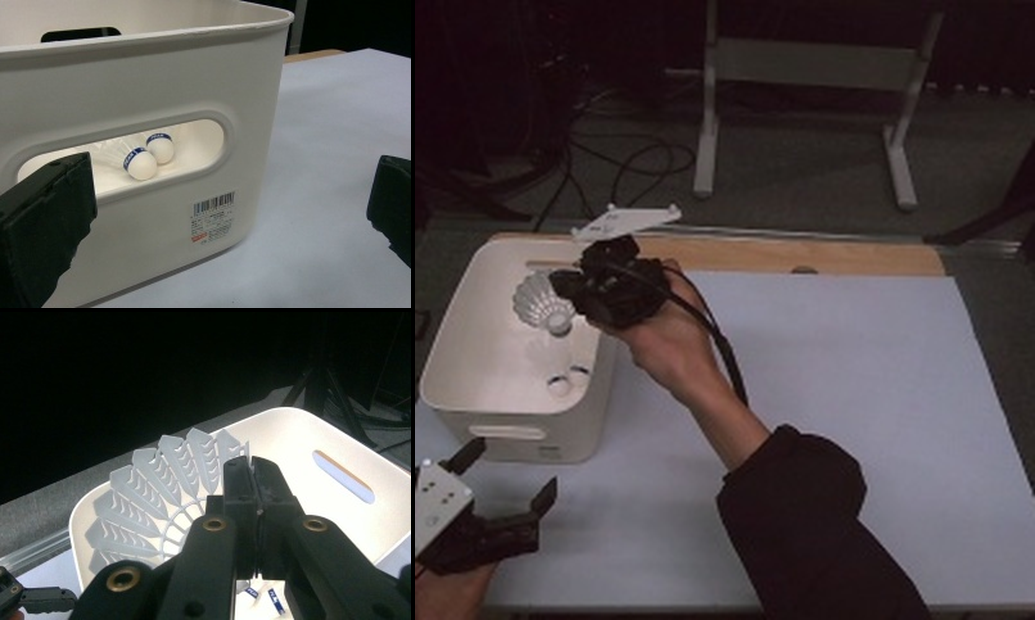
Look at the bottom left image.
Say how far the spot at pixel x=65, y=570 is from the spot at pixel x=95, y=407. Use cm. 91.5 cm
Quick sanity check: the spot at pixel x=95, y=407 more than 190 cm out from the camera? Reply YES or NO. NO
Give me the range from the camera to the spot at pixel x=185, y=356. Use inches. 47.0 in
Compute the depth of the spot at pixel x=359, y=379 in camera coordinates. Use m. 1.228 m
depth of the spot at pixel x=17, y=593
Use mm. 216 mm
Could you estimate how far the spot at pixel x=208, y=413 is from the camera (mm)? 1434 mm
